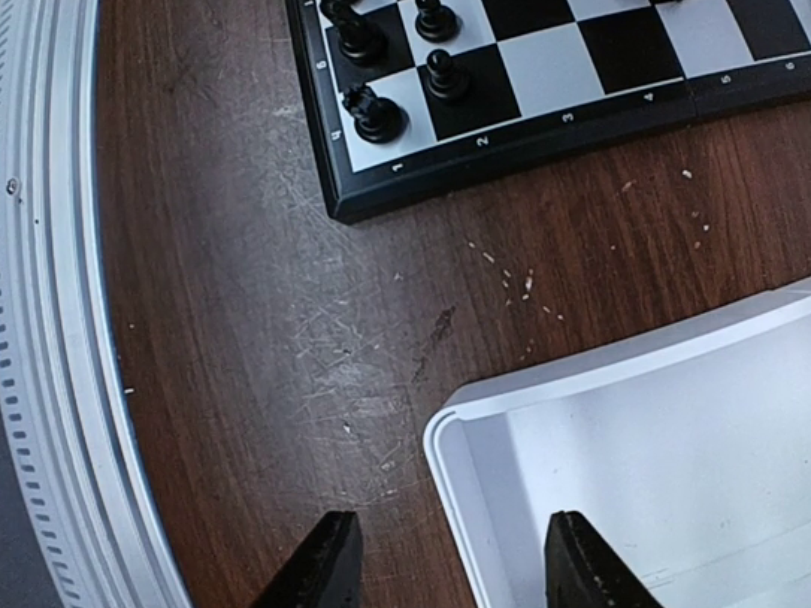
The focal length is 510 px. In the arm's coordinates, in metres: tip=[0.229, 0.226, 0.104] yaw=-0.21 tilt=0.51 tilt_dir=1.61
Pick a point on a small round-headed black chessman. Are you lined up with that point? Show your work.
Small round-headed black chessman: at (445, 81)
Spot straight below the gripper: (487, 433)
Gap right in the picture ≈ -0.010 m
Gap up in the picture ≈ 0.127 m
Picture right, in the arm's axes = (cos(yaw), sin(yaw)) = (cos(-0.21), sin(-0.21)) = (0.978, -0.208)
Picture up, in the arm's axes = (-sin(yaw), cos(yaw)) = (0.208, 0.978)
Move = gap right · picture right + gap up · picture up = -0.010 · (0.978, -0.208) + 0.127 · (0.208, 0.978) = (0.017, 0.126) m
Goal = tip + move = (0.229, 0.226) + (0.017, 0.126) = (0.246, 0.352) m
Length of the move = √(0.017² + 0.126²) = 0.127 m
Lined up (within 0.02 m)? 0.127 ≥ 0.02, so no
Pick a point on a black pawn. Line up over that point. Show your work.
Black pawn: at (435, 24)
Spot straight below the gripper: (487, 433)
Gap right in the picture ≈ -0.013 m
Gap up in the picture ≈ 0.151 m
Picture right, in the arm's axes = (cos(yaw), sin(yaw)) = (cos(-0.21), sin(-0.21)) = (0.978, -0.208)
Picture up, in the arm's axes = (-sin(yaw), cos(yaw)) = (0.208, 0.978)
Move = gap right · picture right + gap up · picture up = -0.013 · (0.978, -0.208) + 0.151 · (0.208, 0.978) = (0.019, 0.150) m
Goal = tip + move = (0.229, 0.226) + (0.019, 0.150) = (0.248, 0.376) m
Length of the move = √(0.019² + 0.150²) = 0.151 m
Lined up already (within 0.02 m)? 0.151 ≥ 0.02, so no
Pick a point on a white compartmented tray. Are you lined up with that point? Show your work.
White compartmented tray: at (734, 442)
Spot straight below the gripper: (487, 433)
Gap right in the picture ≈ 0.096 m
Gap up in the picture ≈ -0.010 m
Picture right, in the arm's axes = (cos(yaw), sin(yaw)) = (cos(-0.21), sin(-0.21)) = (0.978, -0.208)
Picture up, in the arm's axes = (-sin(yaw), cos(yaw)) = (0.208, 0.978)
Move = gap right · picture right + gap up · picture up = 0.096 · (0.978, -0.208) + (-0.010) · (0.208, 0.978) = (0.092, -0.030) m
Goal = tip + move = (0.229, 0.226) + (0.092, -0.030) = (0.321, 0.196) m
Length of the move = √(0.092² + (-0.030)²) = 0.097 m
Lined up (within 0.02 m)? 0.097 ≥ 0.02, so no
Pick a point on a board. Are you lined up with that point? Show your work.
Board: at (581, 61)
Spot straight below the gripper: (487, 433)
Gap right in the picture ≈ 0.040 m
Gap up in the picture ≈ 0.134 m
Picture right, in the arm's axes = (cos(yaw), sin(yaw)) = (cos(-0.21), sin(-0.21)) = (0.978, -0.208)
Picture up, in the arm's axes = (-sin(yaw), cos(yaw)) = (0.208, 0.978)
Move = gap right · picture right + gap up · picture up = 0.040 · (0.978, -0.208) + 0.134 · (0.208, 0.978) = (0.067, 0.123) m
Goal = tip + move = (0.229, 0.226) + (0.067, 0.123) = (0.296, 0.349) m
Length of the move = √(0.067² + 0.123²) = 0.140 m
Lined up (within 0.02 m)? 0.140 ≥ 0.02, so no
